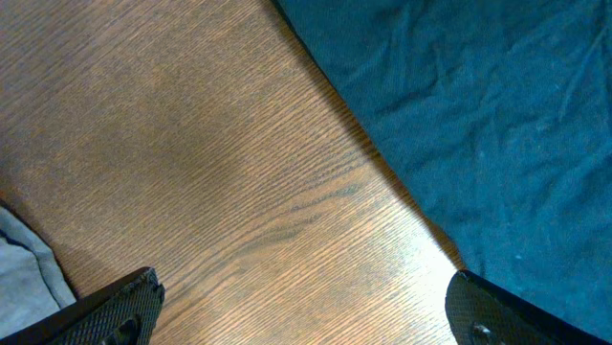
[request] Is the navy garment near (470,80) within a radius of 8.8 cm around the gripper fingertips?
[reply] No.
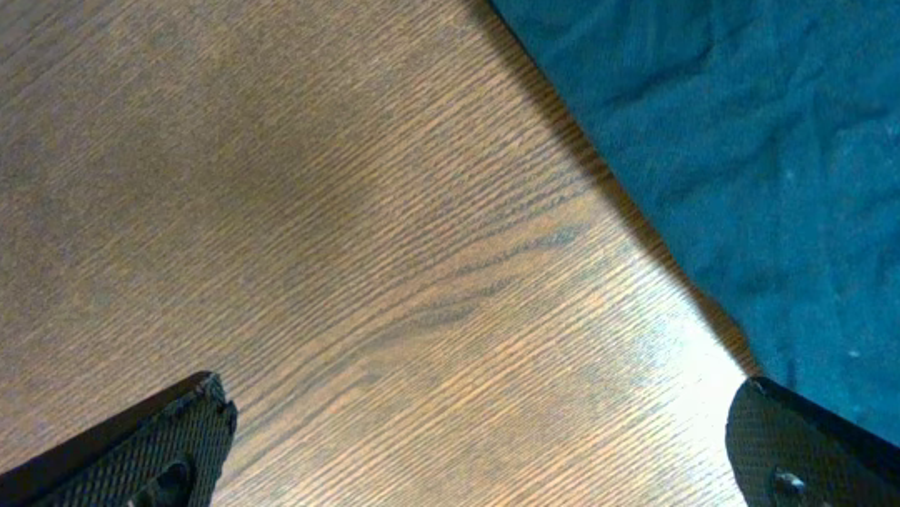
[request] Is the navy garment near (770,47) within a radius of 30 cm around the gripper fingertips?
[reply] Yes.
